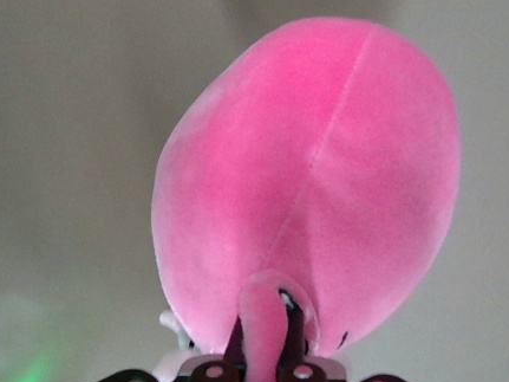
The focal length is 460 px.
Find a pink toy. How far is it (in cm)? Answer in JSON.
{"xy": [307, 174], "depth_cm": 15.2}
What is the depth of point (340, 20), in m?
0.175
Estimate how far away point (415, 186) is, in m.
0.161
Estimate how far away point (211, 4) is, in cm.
37.9
